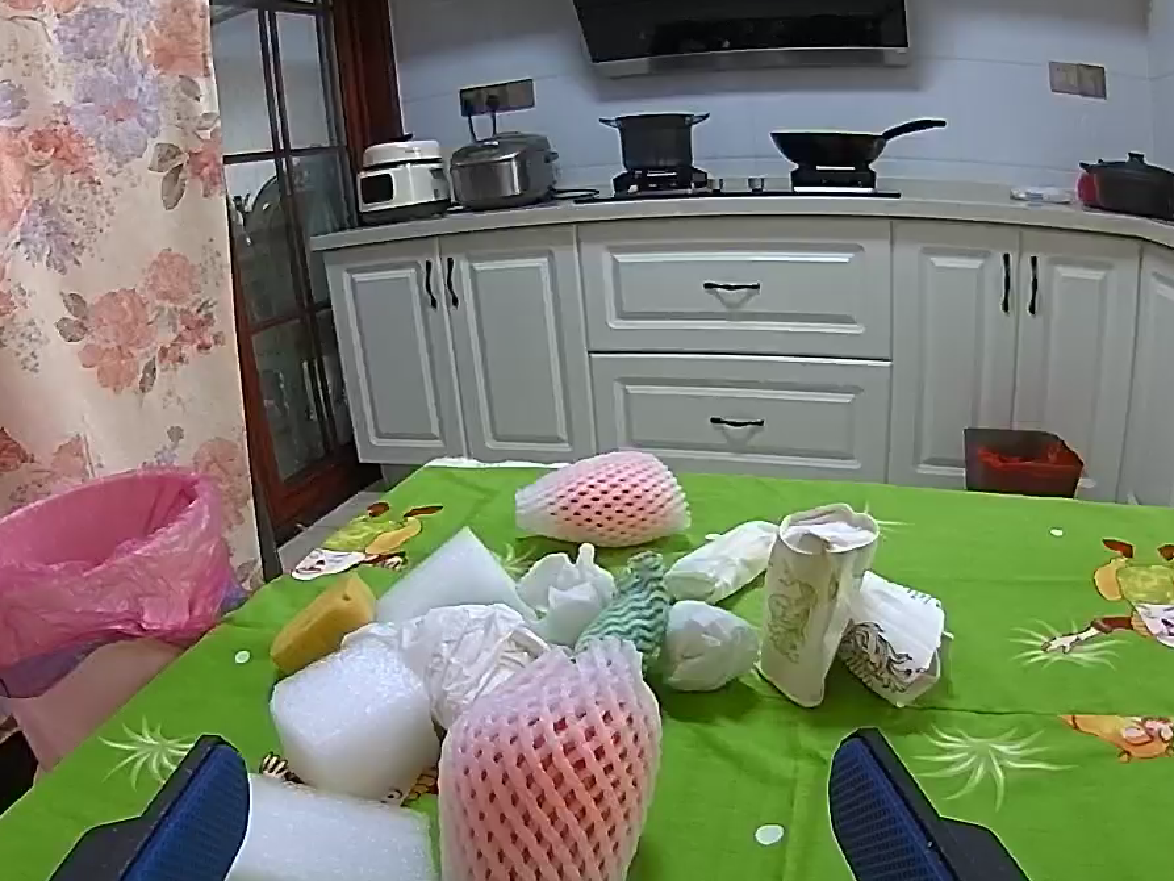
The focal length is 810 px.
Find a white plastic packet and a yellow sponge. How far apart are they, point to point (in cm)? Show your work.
White plastic packet: at (707, 646), depth ≈ 39.8 cm
Yellow sponge: at (342, 609), depth ≈ 45.4 cm
Gap in the image plane ≈ 19.7 cm
Depth gap = 45.4 − 39.8 = 5.6 cm
Distance = √(gap in the image plane² + depth gap²) = √(19.7² + 5.6²) = 20.5 cm
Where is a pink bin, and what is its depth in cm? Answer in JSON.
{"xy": [79, 592], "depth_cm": 46.3}
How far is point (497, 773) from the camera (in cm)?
28.4
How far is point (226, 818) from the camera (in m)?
0.107
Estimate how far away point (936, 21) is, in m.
1.699
